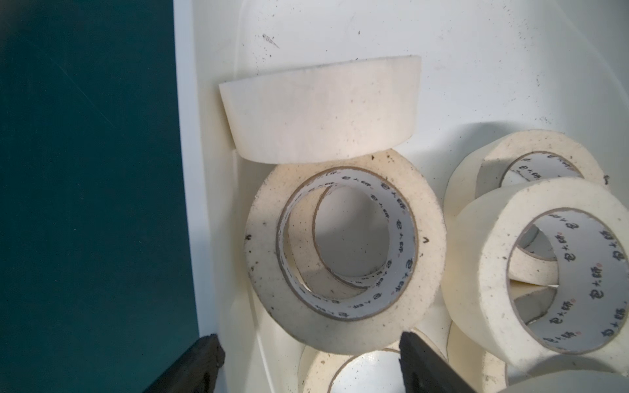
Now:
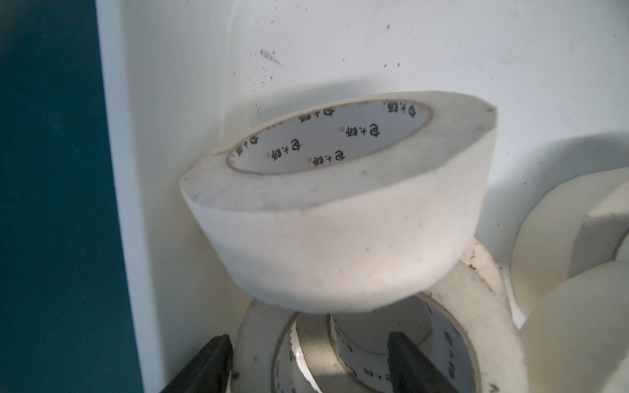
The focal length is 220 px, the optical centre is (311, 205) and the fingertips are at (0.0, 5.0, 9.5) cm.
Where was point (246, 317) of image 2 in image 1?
[258, 193]
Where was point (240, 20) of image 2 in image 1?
[249, 8]
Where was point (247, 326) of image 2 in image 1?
[259, 199]
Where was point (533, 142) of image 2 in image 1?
[455, 123]
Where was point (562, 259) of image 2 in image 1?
[470, 189]
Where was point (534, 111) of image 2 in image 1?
[454, 102]
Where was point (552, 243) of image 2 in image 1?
[465, 182]
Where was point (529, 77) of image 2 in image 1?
[451, 79]
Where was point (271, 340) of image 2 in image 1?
[277, 209]
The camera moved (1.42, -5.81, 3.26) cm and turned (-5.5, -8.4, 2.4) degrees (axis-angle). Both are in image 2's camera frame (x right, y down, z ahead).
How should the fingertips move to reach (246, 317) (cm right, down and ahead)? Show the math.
Match in image 1: (258, 193)
Lens distortion: small
Corrected for the turn = (258, 193) rotated by (5.5, 8.4, -2.4) degrees = (290, 174)
Parallax in y = 174 − 317 = -143 px
Pixels from centre = 174 − 205 = -31 px
Depth = (focal length × move down − pixels from centre × move ahead) ÷ parallax = (220 × (-5.81) − (-31) × 3.26) ÷ (-143) = (-1278.2 − (-101.06)) ÷ (-143) = -1177.14 ÷ (-143) = 8.2 cm
Right of the camera ≈ -2.4 cm
Down from the camera ≈ 3.9 cm
From the fingertips = (right, down, depth) − fingertips = (-2.4, 3.9, 8.2) − (0.0, 5.0, 9.5) = (-2.4, -1.1, -1.3) cm
Would the fingertips close on that exact spot? maybe
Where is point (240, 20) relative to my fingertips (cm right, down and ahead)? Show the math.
Match in image 1: (249, 8)
Lens distortion: small, but non-square pixels can throw off triangulation
Depth by eye ≈ 14.6 cm
Right of the camera ≈ -4.7 cm
Down from the camera ≈ -11.5 cm
From the fingertips = (right, down, depth) − fingertips = (-4.7, -11.5, 14.6) − (0.0, 5.0, 9.5) = (-4.7, -16.5, 5.1) cm
Would the fingertips close on that exact spot? no
